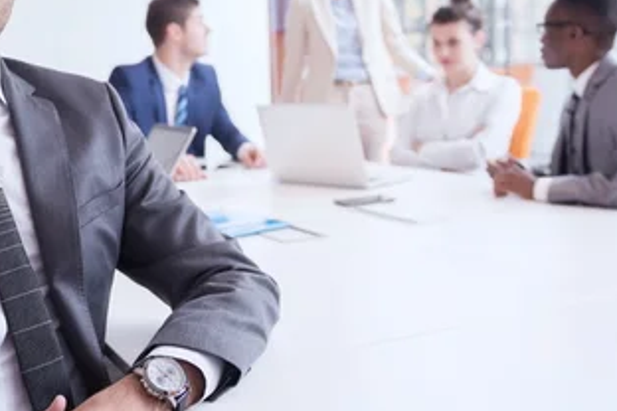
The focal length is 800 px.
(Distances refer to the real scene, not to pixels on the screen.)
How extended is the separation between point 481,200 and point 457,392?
1.44 m

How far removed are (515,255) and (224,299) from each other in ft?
2.48

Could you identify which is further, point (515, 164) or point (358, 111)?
point (358, 111)

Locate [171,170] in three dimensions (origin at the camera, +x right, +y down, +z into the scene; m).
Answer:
(-0.44, -0.11, 2.57)

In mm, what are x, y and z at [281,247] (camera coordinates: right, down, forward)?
(-63, 95, 1843)

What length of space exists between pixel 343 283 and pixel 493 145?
2.24m

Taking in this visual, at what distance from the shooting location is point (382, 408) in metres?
0.99

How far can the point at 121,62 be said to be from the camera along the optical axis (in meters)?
5.51

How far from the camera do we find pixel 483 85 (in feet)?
12.3

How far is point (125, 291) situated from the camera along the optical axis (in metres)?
1.58

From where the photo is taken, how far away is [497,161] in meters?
2.46

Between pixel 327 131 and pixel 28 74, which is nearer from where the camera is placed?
pixel 28 74

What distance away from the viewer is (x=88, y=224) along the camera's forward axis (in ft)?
3.98

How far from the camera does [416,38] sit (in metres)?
6.79

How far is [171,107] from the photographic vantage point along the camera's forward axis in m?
3.61

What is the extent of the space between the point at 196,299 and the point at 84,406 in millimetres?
262

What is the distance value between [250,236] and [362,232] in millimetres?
277

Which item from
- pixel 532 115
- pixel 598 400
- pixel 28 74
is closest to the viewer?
pixel 598 400

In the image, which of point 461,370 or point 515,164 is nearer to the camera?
point 461,370

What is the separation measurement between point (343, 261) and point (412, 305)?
34 cm

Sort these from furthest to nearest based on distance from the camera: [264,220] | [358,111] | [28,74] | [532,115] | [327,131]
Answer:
[358,111] → [532,115] → [327,131] → [264,220] → [28,74]

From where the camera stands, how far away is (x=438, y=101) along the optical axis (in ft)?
12.6

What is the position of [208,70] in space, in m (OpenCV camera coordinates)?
(-0.47, -0.64, 3.75)
